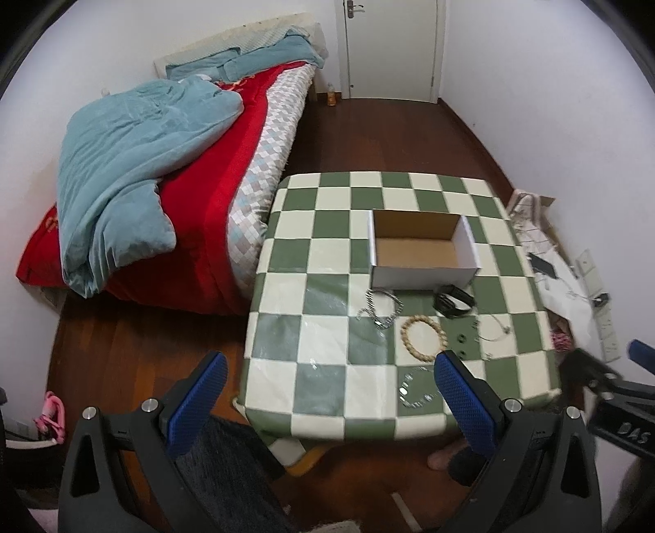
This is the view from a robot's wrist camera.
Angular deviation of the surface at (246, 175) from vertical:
56°
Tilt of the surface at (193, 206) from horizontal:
5°
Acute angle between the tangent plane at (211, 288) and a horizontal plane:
72°
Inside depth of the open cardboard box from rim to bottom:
6.9 centimeters
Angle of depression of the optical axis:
56°
